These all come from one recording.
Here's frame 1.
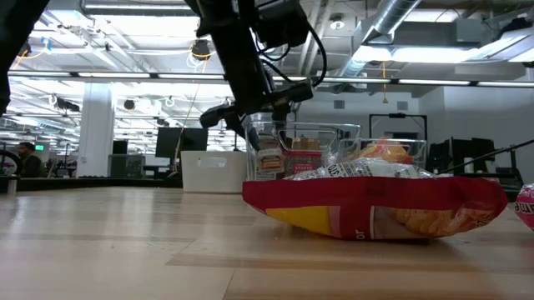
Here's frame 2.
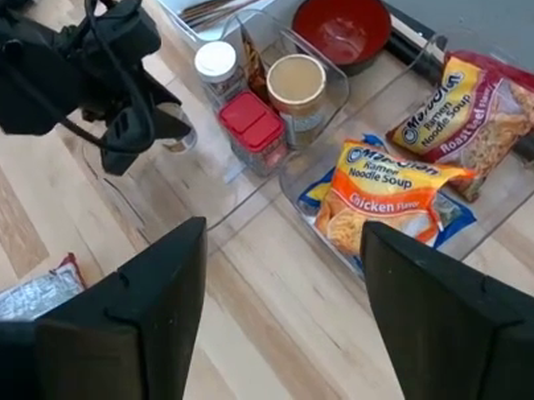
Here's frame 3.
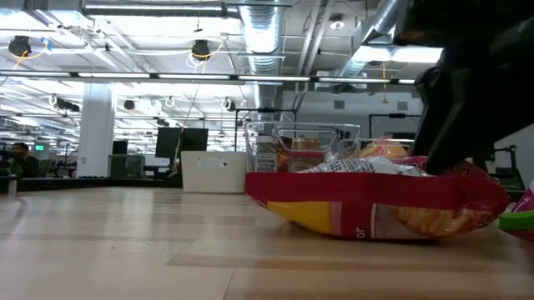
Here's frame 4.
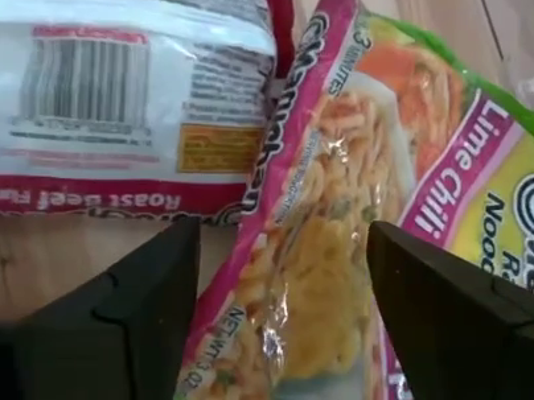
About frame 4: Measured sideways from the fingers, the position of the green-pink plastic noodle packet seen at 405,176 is three centimetres to the right.
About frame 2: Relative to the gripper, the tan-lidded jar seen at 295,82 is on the right.
